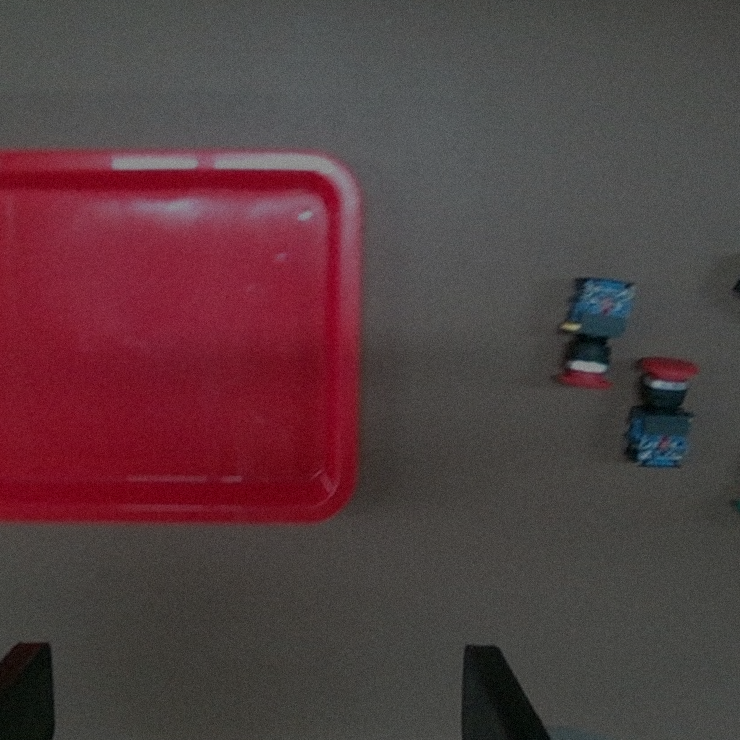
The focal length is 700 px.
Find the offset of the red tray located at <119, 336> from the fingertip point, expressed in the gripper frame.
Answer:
Reaching the red tray located at <119, 336> means the fingers travel 13 cm left, 8 cm up and 36 cm forward.
